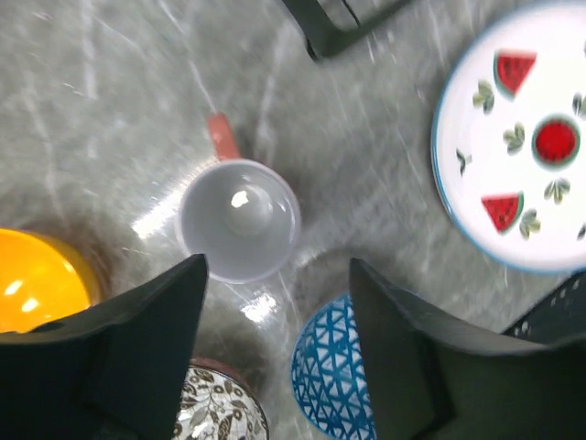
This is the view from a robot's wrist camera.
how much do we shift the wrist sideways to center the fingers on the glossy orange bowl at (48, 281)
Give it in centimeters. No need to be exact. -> Looks like 17 centimeters to the left.
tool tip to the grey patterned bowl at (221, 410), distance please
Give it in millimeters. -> Approximately 201 millimeters.
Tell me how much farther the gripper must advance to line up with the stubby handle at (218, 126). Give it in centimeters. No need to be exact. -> About 9 centimeters, forward only.
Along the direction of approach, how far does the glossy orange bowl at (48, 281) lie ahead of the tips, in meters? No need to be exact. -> 0.05 meters or so.
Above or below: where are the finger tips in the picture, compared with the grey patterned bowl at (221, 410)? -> The finger tips appear above the grey patterned bowl at (221, 410) in the picture.
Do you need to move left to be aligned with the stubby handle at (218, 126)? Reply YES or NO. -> YES
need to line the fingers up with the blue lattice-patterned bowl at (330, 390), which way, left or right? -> The blue lattice-patterned bowl at (330, 390)? right.
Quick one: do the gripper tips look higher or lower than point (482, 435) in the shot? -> The gripper tips are higher in the shot.
